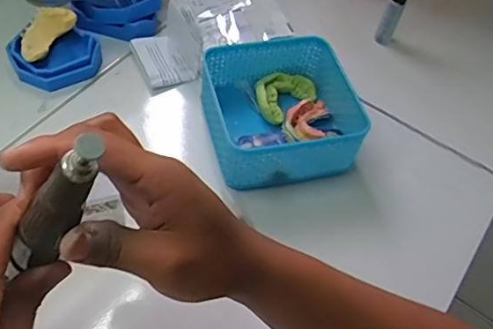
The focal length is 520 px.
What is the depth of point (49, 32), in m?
0.54
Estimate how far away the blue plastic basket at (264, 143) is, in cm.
50.2
